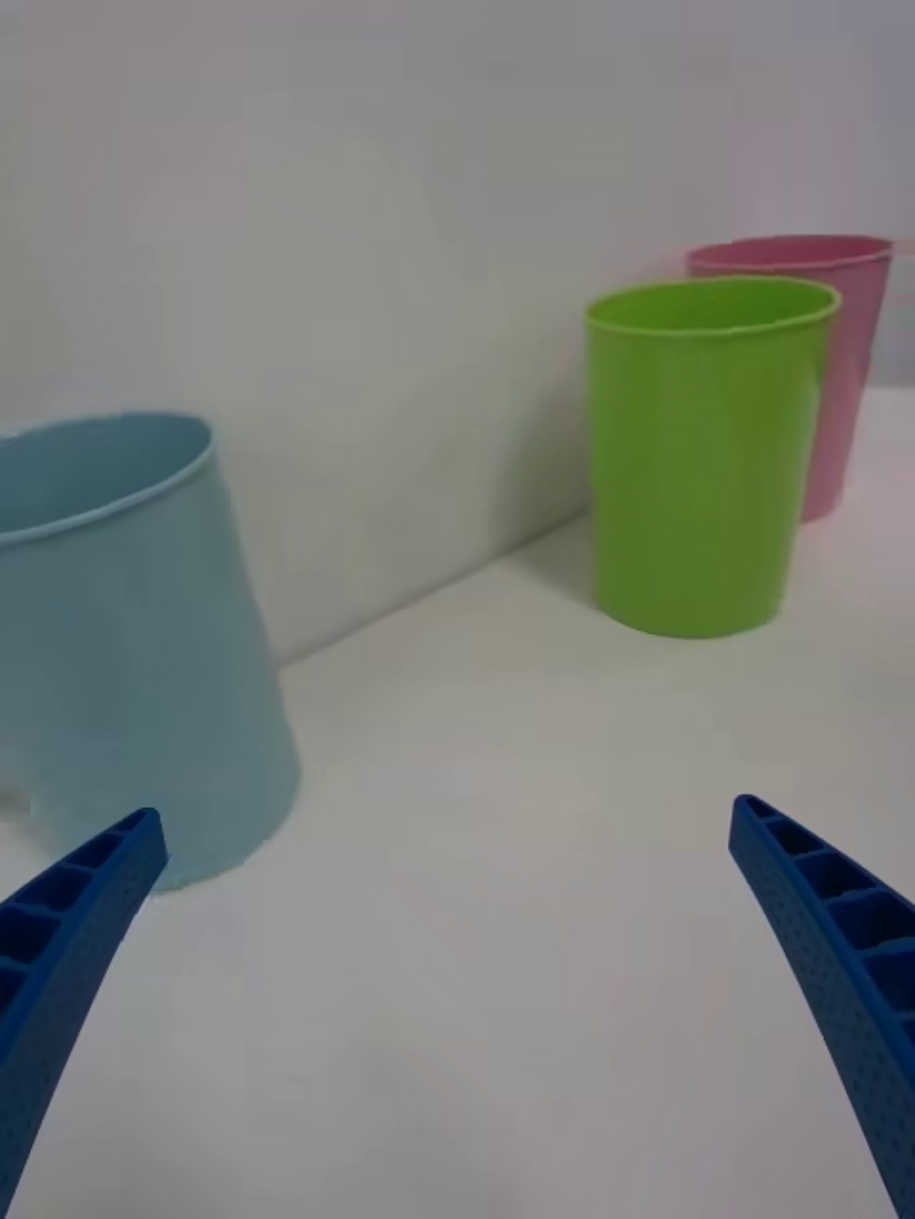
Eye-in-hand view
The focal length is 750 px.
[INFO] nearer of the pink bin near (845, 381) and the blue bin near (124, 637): The blue bin
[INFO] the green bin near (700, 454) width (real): 14.8 cm
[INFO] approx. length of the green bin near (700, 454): 27.1 cm
